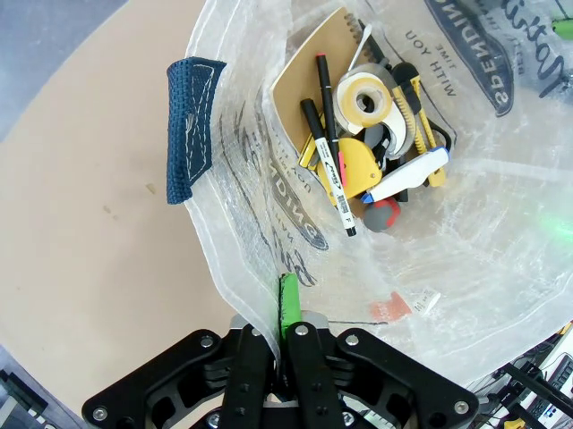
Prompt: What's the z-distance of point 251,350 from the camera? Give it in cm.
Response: The depth of point 251,350 is 9.5 centimeters.

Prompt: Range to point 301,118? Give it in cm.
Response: In camera coordinates, point 301,118 has a depth of 15.5 centimeters.

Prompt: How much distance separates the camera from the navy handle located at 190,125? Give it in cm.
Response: Along the camera's viewing axis, the navy handle located at 190,125 is 8.2 centimeters out.

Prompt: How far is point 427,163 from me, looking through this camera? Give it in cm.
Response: Point 427,163 has a depth from the camera of 16.9 centimeters.

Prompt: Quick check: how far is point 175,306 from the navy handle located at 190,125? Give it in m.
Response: Straight-line distance, point 175,306 to the navy handle located at 190,125: 0.312 meters.

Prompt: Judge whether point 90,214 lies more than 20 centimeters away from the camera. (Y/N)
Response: Y.

